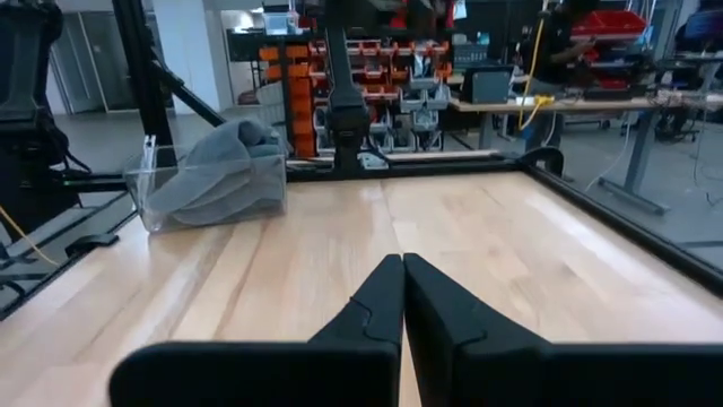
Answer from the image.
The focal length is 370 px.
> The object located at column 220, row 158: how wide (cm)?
Roughly 13.0 cm.
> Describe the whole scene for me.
A black gripper points out over a mostly empty light wood table with a black frame around it. A clear container holding grey cloth sits at the left side of the table. Behind it is a workshop area with racks of orange and red bins, workbenches and a person standing on the right.
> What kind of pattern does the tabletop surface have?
Light wood grain in joined planks
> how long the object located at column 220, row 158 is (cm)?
Roughly 21.3 cm.
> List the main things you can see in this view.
Wooden tabletop, clear bin with grey cloth, black gripper, storage bins, workbenches
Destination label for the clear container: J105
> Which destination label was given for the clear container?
The clear container's destination label is J105.
